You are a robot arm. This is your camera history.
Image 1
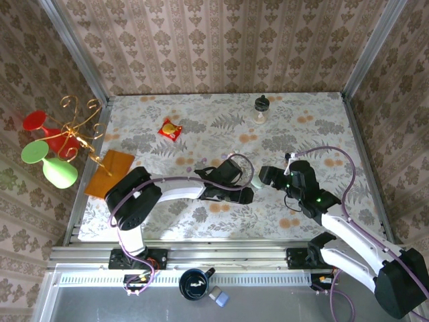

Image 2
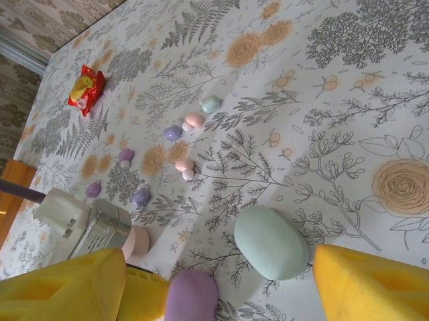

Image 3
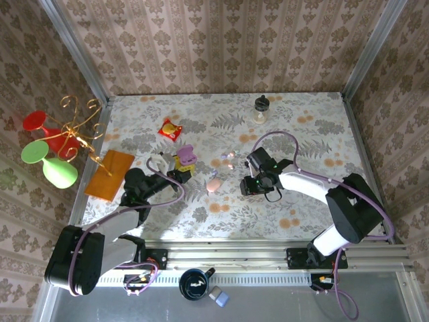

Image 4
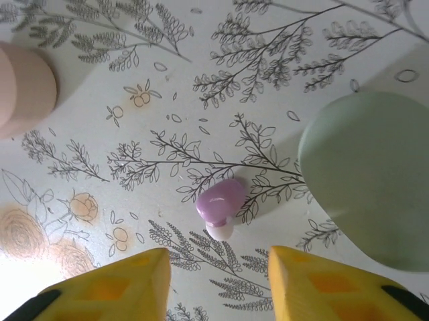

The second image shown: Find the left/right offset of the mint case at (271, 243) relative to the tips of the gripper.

right: 3.9 centimetres

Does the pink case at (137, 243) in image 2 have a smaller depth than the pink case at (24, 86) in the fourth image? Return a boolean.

false

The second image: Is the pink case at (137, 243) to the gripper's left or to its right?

left

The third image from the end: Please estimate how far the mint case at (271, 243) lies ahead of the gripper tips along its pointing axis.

7.4 centimetres

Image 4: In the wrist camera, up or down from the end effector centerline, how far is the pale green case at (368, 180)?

up: 3.4 centimetres

